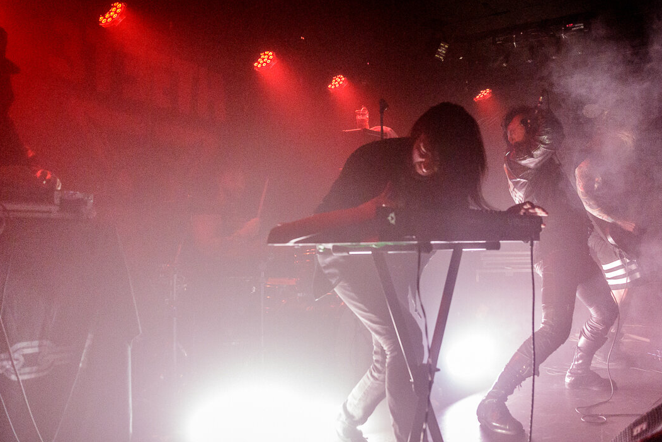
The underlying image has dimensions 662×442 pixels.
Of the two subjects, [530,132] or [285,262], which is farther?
[285,262]

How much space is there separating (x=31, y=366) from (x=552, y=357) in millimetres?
5476

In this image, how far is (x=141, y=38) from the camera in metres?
5.75

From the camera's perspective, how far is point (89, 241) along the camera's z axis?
2.26 m

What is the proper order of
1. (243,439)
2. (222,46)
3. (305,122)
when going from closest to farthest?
1. (243,439)
2. (222,46)
3. (305,122)

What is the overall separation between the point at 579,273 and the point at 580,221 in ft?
1.12

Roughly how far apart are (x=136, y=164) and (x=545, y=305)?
4136mm

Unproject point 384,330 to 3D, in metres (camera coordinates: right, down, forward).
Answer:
(0.23, 0.48, 2.37)

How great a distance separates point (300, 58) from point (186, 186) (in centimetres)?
262

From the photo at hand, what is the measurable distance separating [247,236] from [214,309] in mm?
1209

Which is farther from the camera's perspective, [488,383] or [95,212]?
[488,383]

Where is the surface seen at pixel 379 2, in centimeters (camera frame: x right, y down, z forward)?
(63, -282, 721)

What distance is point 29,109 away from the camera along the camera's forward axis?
464cm

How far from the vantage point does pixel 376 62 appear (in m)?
8.19

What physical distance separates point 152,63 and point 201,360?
318cm

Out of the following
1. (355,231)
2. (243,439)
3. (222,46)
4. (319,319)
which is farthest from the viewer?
(222,46)

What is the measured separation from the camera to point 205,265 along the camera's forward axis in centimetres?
532

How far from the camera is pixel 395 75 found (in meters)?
8.49

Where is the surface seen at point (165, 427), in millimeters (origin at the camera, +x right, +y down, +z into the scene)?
(-1096, 1370, 3615)

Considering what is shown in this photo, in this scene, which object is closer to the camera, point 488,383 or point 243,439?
point 243,439

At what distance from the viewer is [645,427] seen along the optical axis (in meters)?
1.34

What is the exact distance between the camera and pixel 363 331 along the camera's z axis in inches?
183

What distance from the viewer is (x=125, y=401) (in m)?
2.32
